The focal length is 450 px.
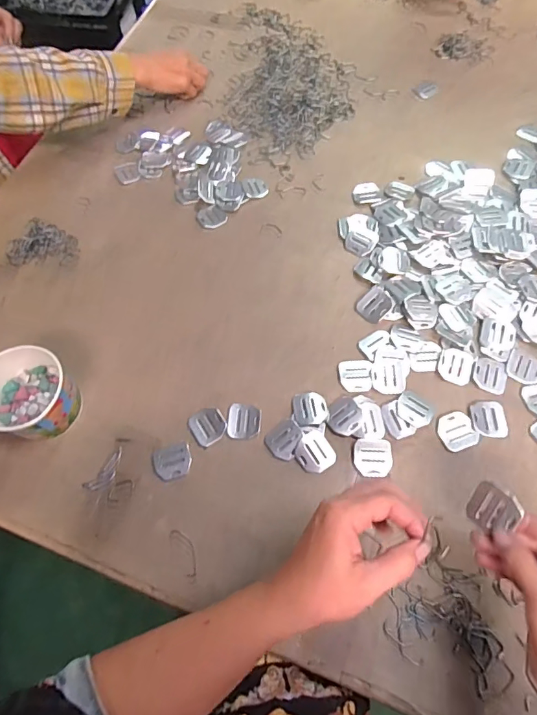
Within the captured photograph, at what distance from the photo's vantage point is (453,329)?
553mm

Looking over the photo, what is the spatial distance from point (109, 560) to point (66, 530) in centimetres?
5.6

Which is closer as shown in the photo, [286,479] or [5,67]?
[286,479]

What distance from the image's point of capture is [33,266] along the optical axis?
2.046ft

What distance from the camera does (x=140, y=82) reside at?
26.79 inches

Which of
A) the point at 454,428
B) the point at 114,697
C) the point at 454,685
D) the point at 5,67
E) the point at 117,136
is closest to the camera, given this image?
the point at 114,697

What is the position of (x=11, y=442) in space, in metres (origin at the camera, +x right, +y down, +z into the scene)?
(-0.292, 0.097, 0.514)

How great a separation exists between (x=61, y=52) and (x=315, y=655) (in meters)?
0.794

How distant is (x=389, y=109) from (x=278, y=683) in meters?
0.805

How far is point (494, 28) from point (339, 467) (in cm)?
86.7

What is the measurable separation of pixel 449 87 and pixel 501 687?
823 mm

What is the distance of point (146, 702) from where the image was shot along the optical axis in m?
0.328

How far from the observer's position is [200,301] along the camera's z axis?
583 mm

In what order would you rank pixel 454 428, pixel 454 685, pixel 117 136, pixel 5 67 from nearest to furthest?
pixel 454 685, pixel 454 428, pixel 5 67, pixel 117 136

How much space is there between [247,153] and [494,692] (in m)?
0.716

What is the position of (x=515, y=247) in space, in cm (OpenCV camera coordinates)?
(31.8, -14.2, 58.5)

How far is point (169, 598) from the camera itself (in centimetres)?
44.9

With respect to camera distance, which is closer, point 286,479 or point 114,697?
point 114,697

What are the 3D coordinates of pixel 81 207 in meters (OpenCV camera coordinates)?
(-0.284, -0.229, 0.671)

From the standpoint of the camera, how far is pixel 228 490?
0.491 m

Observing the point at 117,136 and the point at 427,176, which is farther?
the point at 117,136

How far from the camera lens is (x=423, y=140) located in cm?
70.5

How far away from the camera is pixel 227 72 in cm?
80.1
